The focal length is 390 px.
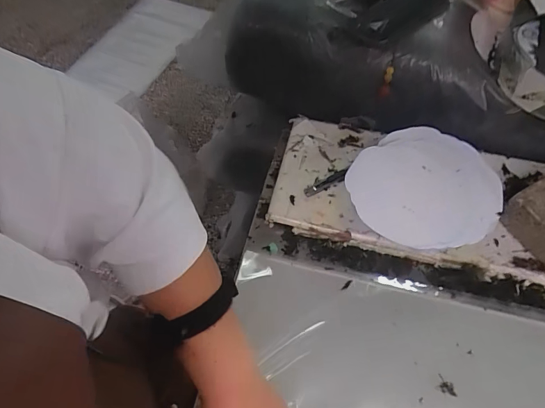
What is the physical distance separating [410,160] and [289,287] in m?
0.206

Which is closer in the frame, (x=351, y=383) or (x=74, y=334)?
(x=74, y=334)

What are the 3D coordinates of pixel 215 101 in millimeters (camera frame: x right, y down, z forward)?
(-244, -442, 1683)

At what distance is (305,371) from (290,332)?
0.140ft

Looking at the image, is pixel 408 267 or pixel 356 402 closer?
pixel 356 402

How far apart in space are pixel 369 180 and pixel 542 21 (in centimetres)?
33.4

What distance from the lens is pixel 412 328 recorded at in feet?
1.382

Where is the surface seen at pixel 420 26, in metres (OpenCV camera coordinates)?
(0.192, -0.230, 0.504)

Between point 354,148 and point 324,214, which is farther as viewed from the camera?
point 354,148

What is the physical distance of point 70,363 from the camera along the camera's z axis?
8.25 inches

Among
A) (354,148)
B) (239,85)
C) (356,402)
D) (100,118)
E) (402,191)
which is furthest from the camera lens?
(239,85)

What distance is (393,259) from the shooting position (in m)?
0.479

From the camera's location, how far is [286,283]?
44.3 cm

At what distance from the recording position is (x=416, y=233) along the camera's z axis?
41.3 centimetres

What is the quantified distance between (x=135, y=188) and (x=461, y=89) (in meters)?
0.425

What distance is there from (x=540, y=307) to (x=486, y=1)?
40.3 centimetres

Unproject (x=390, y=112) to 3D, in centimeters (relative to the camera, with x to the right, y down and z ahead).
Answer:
(15.8, -12.3, 52.2)

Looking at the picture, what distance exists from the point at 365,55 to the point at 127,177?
36.8 cm

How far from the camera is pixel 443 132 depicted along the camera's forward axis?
1.605 ft

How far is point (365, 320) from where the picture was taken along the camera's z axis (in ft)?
1.404

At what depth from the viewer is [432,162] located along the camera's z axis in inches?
18.24

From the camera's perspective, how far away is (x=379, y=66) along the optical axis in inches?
20.88

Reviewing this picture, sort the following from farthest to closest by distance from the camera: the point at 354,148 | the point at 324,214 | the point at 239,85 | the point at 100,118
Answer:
the point at 239,85 > the point at 354,148 > the point at 324,214 > the point at 100,118
